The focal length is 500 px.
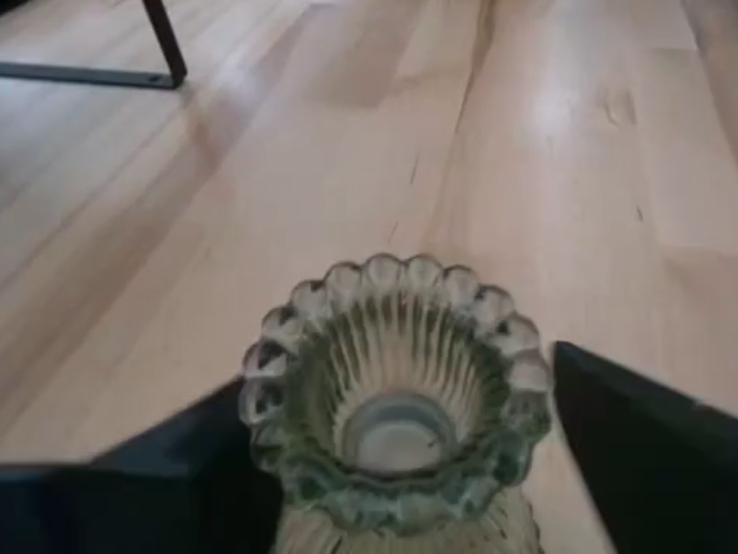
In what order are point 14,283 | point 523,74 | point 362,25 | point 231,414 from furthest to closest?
1. point 362,25
2. point 523,74
3. point 14,283
4. point 231,414

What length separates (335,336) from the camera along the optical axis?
74mm

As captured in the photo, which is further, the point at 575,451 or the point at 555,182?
the point at 555,182

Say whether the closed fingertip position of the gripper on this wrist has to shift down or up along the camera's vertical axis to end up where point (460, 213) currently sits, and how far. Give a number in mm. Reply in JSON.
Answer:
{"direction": "up", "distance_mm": 48}

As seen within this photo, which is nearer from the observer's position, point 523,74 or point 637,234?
point 637,234

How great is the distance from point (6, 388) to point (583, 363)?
0.183 metres

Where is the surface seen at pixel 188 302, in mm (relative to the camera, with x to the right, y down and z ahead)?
(-69, 10, 194)

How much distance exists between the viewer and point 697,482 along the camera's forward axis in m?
0.062

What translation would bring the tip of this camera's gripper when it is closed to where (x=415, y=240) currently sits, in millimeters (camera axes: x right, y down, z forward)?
(5, -35, 99)

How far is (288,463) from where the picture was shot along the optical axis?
0.205 feet

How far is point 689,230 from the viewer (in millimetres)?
202

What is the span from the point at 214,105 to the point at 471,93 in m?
0.152

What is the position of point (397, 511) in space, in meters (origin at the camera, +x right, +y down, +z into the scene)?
(0.004, 0.029, 0.061)

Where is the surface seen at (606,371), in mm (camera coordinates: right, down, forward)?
(42, 17, 86)

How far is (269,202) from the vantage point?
9.14 inches

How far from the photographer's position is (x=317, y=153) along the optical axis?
258 millimetres

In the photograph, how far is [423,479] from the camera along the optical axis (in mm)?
62

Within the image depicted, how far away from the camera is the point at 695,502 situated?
6.2 centimetres

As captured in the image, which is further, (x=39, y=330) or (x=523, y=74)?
(x=523, y=74)

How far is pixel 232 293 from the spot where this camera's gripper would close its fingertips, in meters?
0.110

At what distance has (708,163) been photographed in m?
0.231

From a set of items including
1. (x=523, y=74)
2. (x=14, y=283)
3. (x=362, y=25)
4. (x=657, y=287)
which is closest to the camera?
(x=657, y=287)

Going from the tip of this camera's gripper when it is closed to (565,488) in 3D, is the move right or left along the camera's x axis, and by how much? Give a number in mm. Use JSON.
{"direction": "right", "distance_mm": 41}

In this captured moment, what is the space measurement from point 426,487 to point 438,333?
0.074 ft

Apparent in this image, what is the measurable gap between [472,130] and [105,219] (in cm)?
18.6

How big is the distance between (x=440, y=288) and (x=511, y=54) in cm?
29.9
